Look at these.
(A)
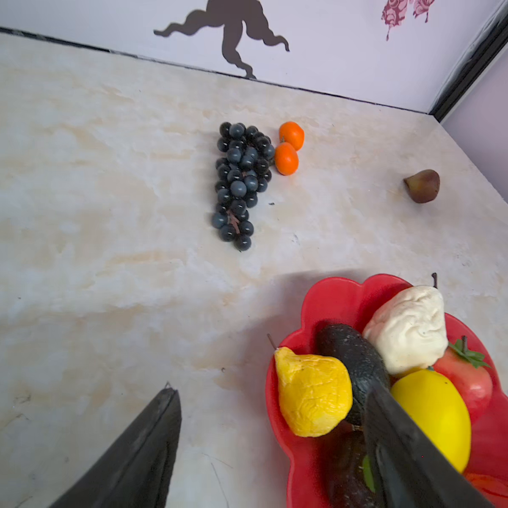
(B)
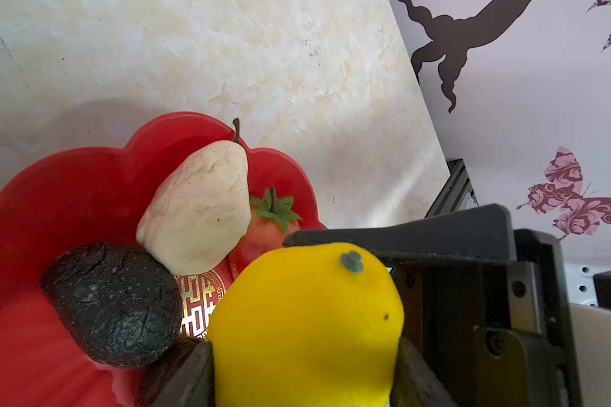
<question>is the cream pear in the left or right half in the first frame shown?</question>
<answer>right</answer>
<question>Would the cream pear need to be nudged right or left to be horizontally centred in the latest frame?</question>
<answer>right</answer>
